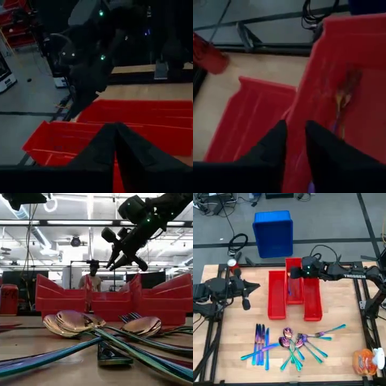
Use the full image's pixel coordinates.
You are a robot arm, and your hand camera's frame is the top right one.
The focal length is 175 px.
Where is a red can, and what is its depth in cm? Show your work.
Position in the image: (201, 51)
Edges: (195, 63), (207, 41)
Size in pixels = √((207 - 195)² + (63 - 41)²) = 25 px
True size ≈ 6.0 cm
Distance = focal length · true size / size in pixels = 175 · 6.0 / 25 = 42.0 cm
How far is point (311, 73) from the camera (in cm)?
19.1
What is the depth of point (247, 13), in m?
2.096
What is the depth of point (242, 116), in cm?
26.4
